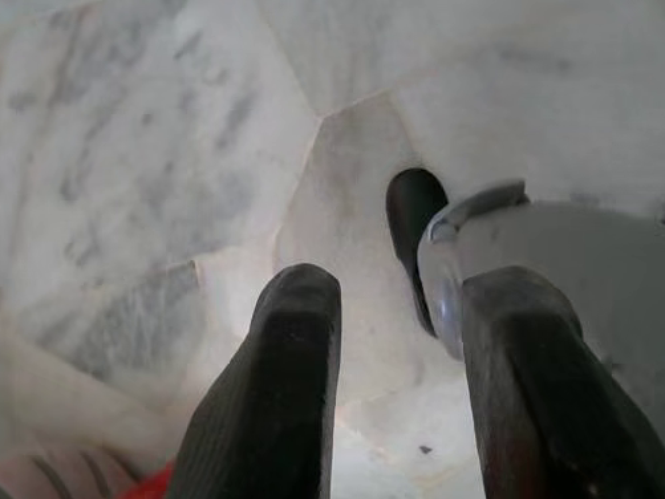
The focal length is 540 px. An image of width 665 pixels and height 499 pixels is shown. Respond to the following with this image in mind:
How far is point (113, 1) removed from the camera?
0.632 m

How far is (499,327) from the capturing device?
0.079 m

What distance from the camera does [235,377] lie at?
6.7cm

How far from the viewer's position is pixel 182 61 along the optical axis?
2.069 feet

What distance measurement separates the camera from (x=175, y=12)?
0.626 meters

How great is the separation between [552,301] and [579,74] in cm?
59.7

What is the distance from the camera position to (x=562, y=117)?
1.960 feet

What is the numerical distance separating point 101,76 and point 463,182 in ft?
1.438

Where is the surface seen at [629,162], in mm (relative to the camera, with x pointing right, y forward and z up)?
(338, 594, 99)

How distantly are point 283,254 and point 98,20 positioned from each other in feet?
1.122

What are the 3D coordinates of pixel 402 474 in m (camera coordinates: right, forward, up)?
(0.086, 0.643, -0.273)

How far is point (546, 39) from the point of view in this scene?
23.31 inches

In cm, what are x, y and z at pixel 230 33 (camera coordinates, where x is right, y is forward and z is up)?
(-11.6, 62.3, 24.6)

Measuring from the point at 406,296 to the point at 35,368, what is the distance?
18.42 inches

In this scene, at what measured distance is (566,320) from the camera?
81 mm

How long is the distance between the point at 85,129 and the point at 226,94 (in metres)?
0.173

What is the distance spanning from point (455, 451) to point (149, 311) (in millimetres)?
407

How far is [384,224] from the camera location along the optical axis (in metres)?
0.626
